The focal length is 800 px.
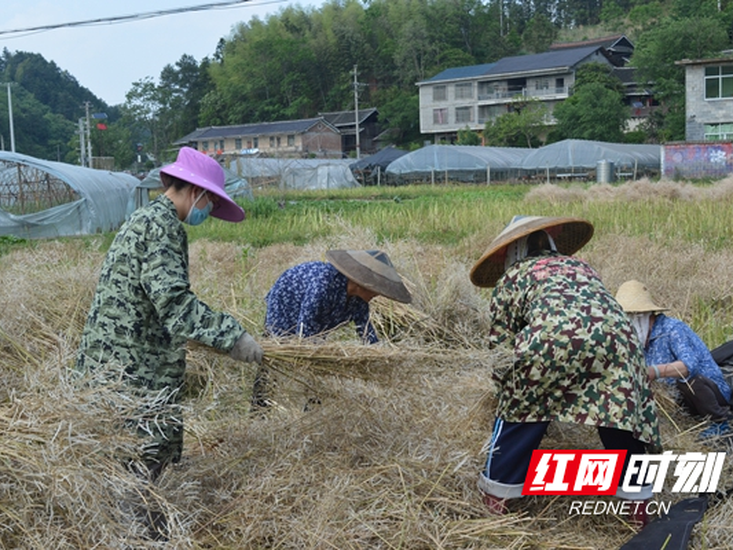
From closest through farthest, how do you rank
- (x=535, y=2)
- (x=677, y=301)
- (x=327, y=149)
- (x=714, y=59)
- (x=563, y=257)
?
(x=563, y=257) → (x=677, y=301) → (x=714, y=59) → (x=327, y=149) → (x=535, y=2)

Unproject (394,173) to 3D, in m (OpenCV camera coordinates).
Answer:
(1.12, -4.11, 32.47)

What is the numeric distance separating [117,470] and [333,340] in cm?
116

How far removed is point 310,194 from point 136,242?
2389 centimetres

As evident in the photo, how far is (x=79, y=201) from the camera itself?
15.4 meters

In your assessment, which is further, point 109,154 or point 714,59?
point 109,154

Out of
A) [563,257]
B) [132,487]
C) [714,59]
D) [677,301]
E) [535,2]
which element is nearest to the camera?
[132,487]

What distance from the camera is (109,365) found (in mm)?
2501

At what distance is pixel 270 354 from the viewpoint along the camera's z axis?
282cm

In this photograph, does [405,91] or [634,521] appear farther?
[405,91]

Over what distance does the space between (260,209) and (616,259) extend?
26.7 ft

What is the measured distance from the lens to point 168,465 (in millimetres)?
2878

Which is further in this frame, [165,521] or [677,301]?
[677,301]

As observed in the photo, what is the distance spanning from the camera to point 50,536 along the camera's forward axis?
6.98 feet

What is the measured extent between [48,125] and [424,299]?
71773 mm

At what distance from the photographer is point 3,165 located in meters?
18.4

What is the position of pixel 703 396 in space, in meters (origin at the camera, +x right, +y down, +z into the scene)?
(1.48, 0.53, 3.54)

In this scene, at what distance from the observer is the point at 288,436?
3.13m

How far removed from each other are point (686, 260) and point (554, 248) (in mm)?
4235

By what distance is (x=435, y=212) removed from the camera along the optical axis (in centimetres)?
1134

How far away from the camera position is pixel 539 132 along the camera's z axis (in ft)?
130

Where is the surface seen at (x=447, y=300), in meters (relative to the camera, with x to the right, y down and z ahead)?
(0.52, 0.16, 5.16)

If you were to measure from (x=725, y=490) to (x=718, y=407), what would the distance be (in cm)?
59
